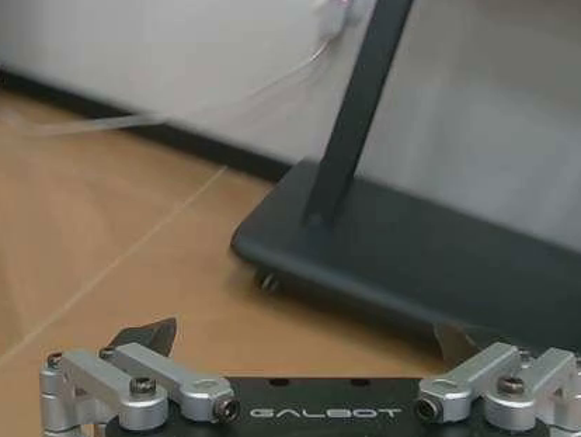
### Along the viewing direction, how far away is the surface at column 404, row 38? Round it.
97 centimeters.

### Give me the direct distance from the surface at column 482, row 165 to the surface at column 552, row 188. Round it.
13 centimeters.

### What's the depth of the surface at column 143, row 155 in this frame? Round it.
107 centimeters.

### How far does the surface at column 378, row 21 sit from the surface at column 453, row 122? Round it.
36 centimeters.

